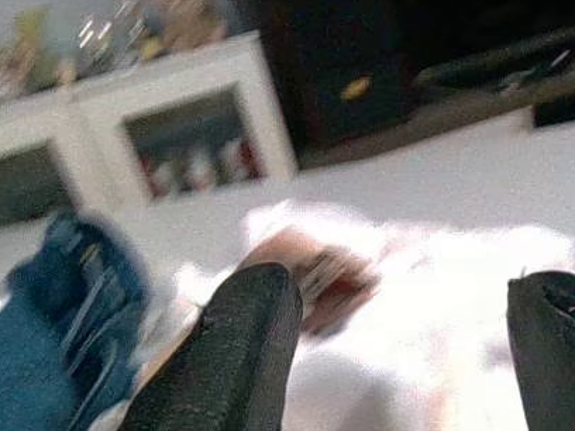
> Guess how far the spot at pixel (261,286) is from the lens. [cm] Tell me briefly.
From the viewpoint of this photo, the spot at pixel (261,286) is 8.3 centimetres away.
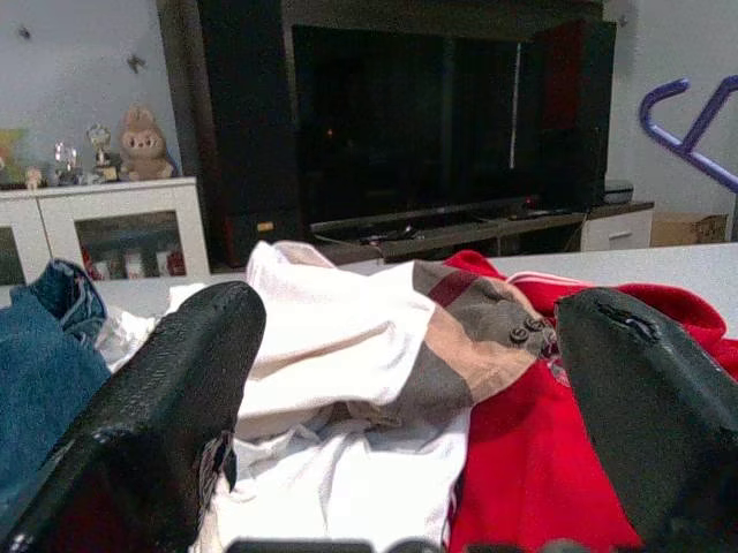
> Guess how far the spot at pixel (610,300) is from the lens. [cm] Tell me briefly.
From the viewpoint of this photo, the spot at pixel (610,300) is 8.5 centimetres away.
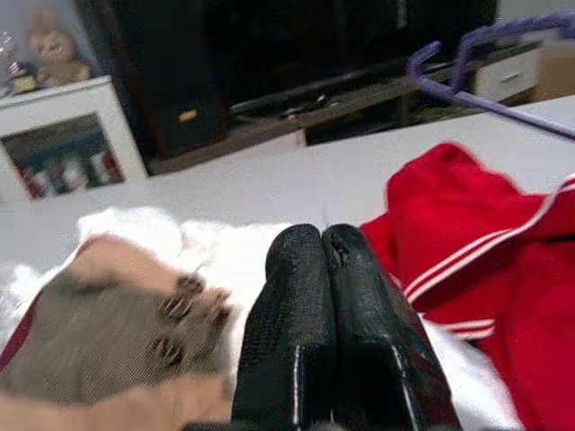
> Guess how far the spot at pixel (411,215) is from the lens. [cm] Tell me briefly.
From the viewpoint of this photo, the spot at pixel (411,215) is 24.7 centimetres away.
